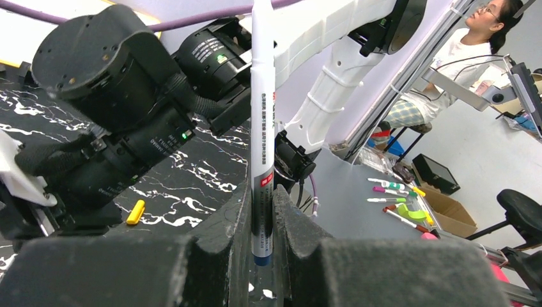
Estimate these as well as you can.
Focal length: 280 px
**Question:** Work out how far the orange-yellow cap at 134,212 is from the camera's viewpoint. (Unit: m)
**Answer:** 0.410

**Question:** Estimate the distance from the camera to the white pen at 263,121. (Unit: m)
**Answer:** 0.113

**Question:** Compute the depth of the spot at pixel 264,110 in camera coordinates. (Unit: m)
**Answer:** 0.112

**Question:** Which is nearer to us in this shot, the spot at pixel 222,236 or the spot at pixel 425,65?
**Answer:** spot at pixel 222,236

**Question:** Depth estimate for the spot at pixel 387,213, please. (Unit: m)
**Answer:** 0.718

**Question:** Find the distance between the spot at pixel 358,204 and the camera. (Unit: m)
**Answer:** 0.694

**Question:** Next, the distance between the spot at pixel 222,236 and the orange-yellow cap at 134,212. (Unit: m)
**Answer:** 0.386

**Question:** Give the depth of the spot at pixel 234,233 relative to the camera. (Unit: m)
**Answer:** 0.081

